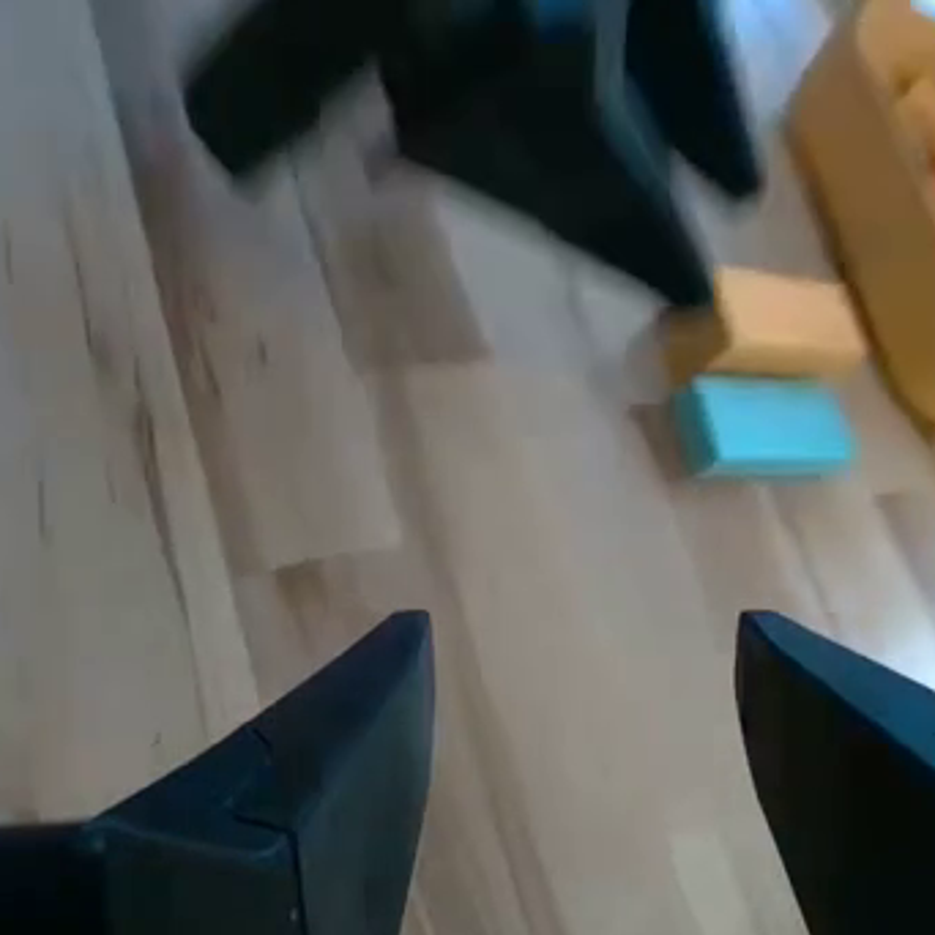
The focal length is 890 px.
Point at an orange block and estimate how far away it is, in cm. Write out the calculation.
Pixel: (777, 329)
Opposite edges: (666, 328), (855, 318)
Size in the image = sqrt((855 - 666)^2 + (328 - 318)^2) = 189 px
Actual size ≈ 6.5 cm
Distance = focal length * actual size / size in the image = 890 * 6.5 / 189 = 30.6 cm
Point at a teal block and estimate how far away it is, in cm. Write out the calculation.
Pixel: (758, 425)
Opposite edges: (764, 378), (764, 477)
Size in the image = 477 - 378 = 99 px
Actual size ≈ 3.2 cm
Distance = focal length * actual size / size in the image = 890 * 3.2 / 99 = 28.8 cm
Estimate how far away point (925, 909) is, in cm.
6.6
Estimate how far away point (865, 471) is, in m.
0.318
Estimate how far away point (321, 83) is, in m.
0.139
